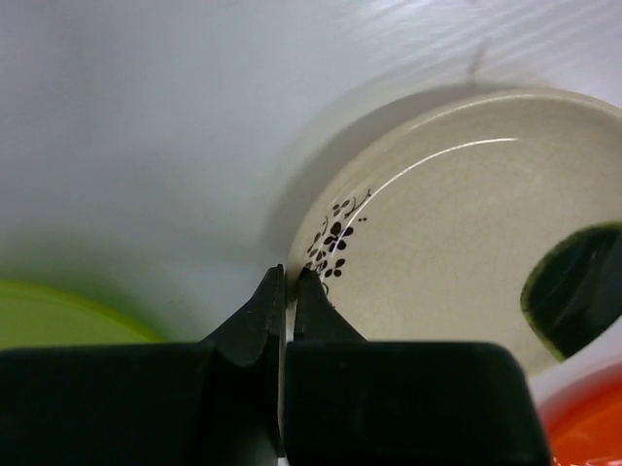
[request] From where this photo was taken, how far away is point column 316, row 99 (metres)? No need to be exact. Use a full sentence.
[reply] The distance between the lens and point column 316, row 99 is 0.12 metres.
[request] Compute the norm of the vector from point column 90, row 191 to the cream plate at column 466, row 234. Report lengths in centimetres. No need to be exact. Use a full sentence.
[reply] Taking depth into account, point column 90, row 191 and the cream plate at column 466, row 234 are 14 centimetres apart.
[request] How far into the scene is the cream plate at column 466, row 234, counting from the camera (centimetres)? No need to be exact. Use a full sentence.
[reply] From where the picture was taken, the cream plate at column 466, row 234 is about 15 centimetres away.
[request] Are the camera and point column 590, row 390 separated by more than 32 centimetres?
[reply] No.
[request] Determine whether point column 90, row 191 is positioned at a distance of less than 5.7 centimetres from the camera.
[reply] No.
